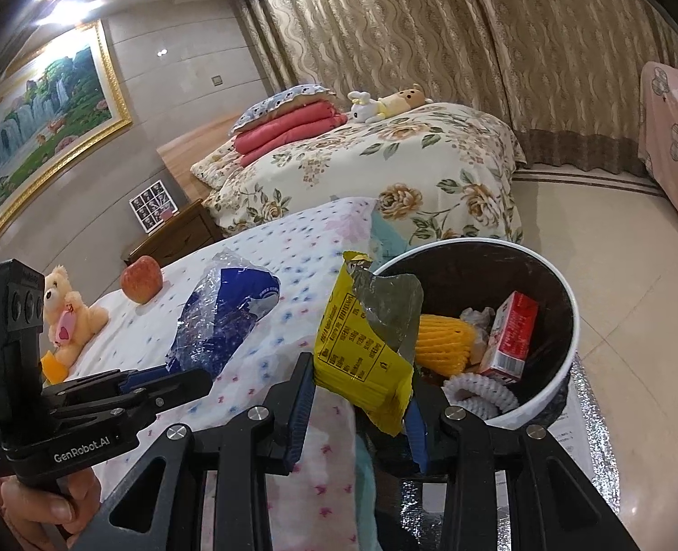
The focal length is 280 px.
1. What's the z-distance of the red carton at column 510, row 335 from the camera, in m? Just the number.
0.219
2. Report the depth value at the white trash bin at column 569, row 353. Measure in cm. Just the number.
13.1
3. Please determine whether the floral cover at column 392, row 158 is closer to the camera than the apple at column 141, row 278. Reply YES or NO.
NO.
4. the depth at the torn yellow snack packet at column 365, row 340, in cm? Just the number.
9.9
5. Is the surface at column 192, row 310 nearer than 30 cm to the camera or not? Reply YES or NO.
YES.
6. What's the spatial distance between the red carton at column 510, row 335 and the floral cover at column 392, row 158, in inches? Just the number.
28.0
